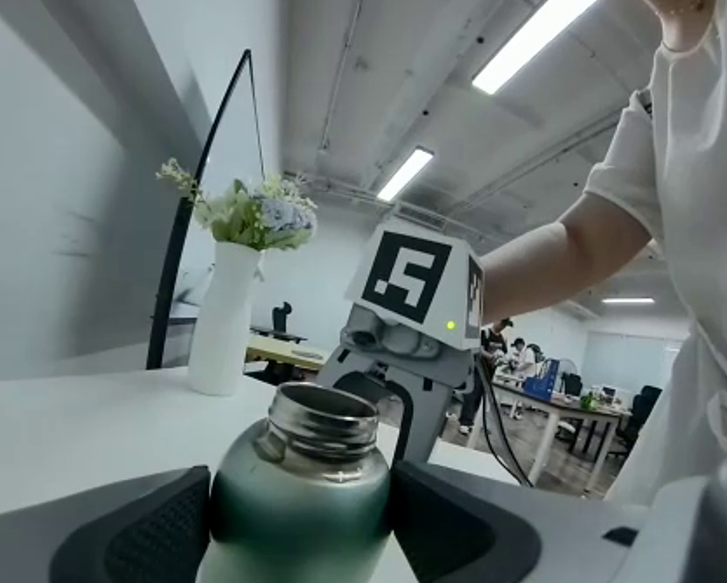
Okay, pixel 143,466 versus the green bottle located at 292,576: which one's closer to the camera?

The green bottle located at 292,576.

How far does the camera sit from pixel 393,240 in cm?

I'd say 19 centimeters.

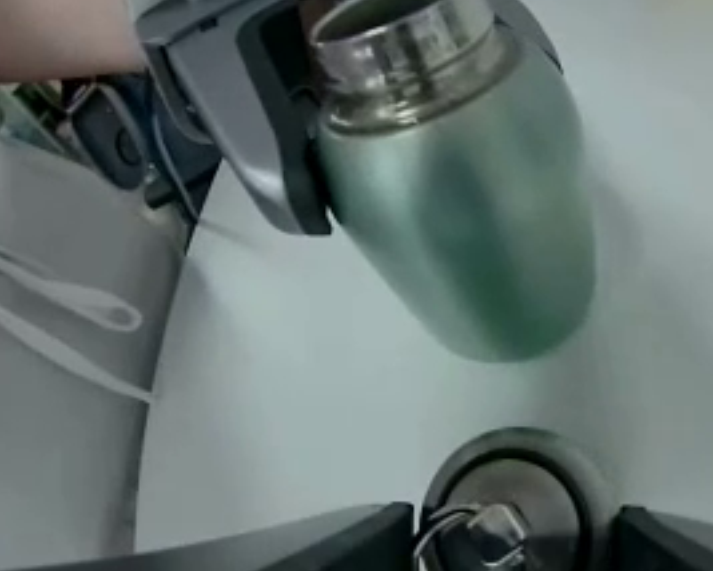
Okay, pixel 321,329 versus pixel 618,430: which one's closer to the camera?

Pixel 618,430.

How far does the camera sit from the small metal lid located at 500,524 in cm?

I'd say 8 centimeters.

